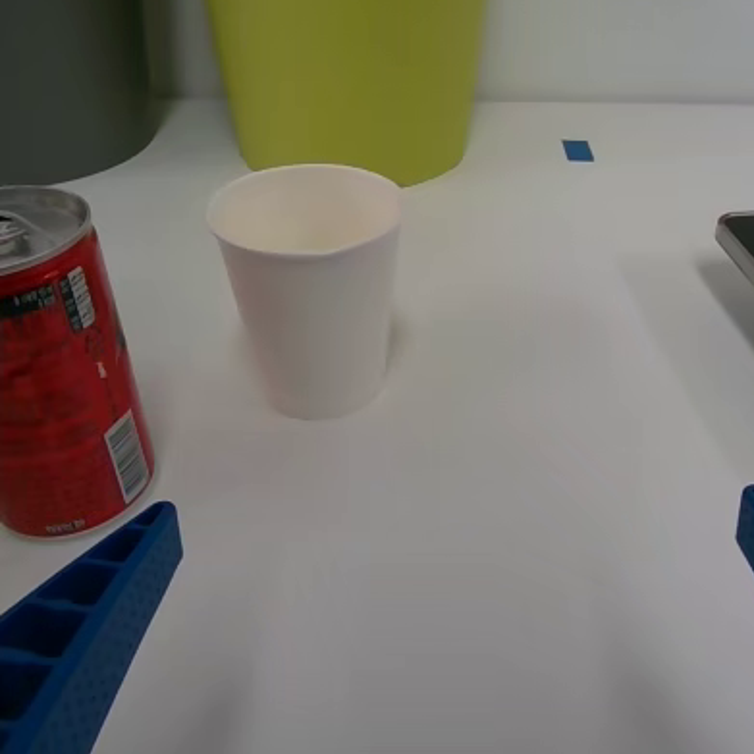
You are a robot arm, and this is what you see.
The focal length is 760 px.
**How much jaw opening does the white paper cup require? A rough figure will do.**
56 mm

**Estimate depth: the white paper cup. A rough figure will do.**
252 mm

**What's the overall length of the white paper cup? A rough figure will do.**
99 mm

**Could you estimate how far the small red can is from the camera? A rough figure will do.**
222 mm

